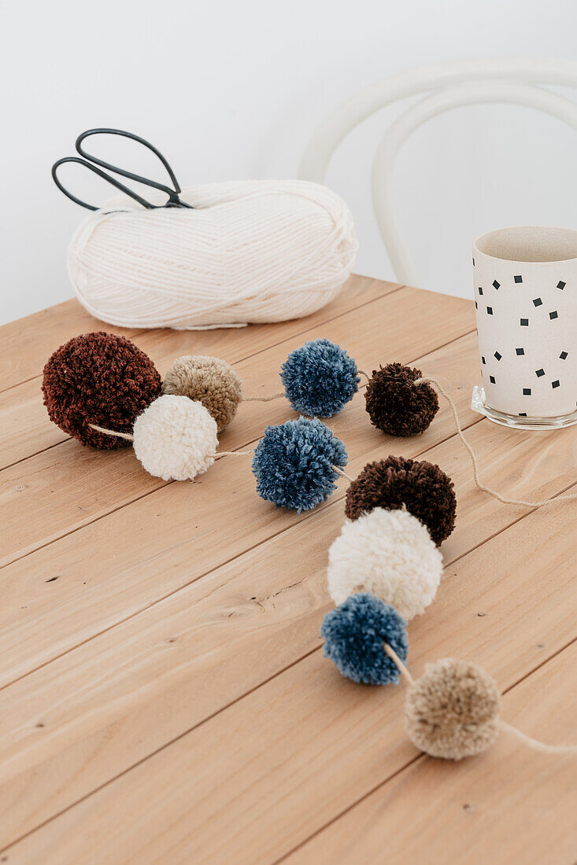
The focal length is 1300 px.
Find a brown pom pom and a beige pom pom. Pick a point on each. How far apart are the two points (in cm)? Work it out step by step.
Brown pom pom: pixel (99, 387), depth: about 77.8 cm
Beige pom pom: pixel (453, 710), depth: about 58.2 cm
Difference across the image: about 24.1 cm
Depth difference = 77.8 - 58.2 = 19.6 cm
Straight-line distance = sqrt(difference across the image^2 + depth difference^2) = sqrt(24.1^2 + 19.6^2) = 31.1 cm
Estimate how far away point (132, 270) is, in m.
0.95
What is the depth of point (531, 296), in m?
0.77
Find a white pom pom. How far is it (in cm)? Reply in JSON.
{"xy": [386, 561], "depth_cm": 64.6}
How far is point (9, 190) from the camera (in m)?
1.17
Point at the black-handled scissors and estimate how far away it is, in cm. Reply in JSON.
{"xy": [121, 172], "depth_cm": 94.1}
